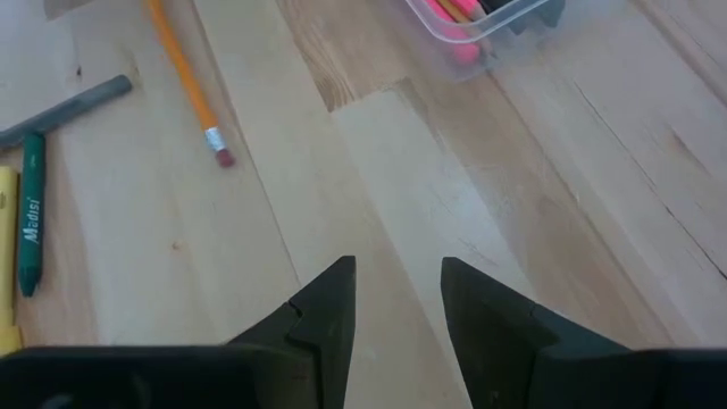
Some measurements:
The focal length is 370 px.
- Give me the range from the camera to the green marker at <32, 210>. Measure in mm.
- About 185mm from the camera.
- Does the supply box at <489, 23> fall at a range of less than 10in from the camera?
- Yes
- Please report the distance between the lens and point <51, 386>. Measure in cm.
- Point <51, 386> sits about 3.6cm away.
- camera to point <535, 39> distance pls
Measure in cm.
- Somewhere near 18.0cm.
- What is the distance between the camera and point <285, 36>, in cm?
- Approximately 20.1cm.
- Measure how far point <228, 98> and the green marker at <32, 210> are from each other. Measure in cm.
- It comes to 11.3cm.
